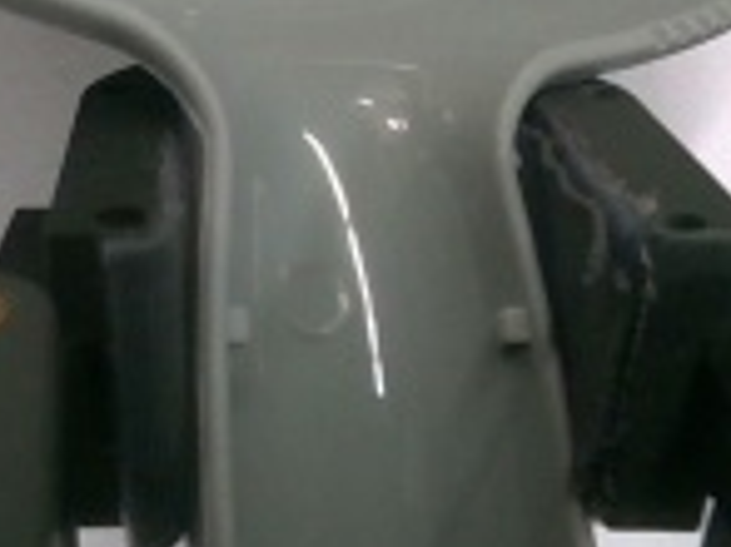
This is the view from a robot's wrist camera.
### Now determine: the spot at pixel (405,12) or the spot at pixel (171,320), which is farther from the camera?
spot at pixel (405,12)

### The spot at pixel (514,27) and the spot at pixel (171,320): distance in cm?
5.8

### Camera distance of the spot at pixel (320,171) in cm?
9.9

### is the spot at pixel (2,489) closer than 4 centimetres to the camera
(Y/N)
N

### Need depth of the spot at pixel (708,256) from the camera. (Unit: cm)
8.3

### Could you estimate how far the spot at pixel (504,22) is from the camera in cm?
12.2

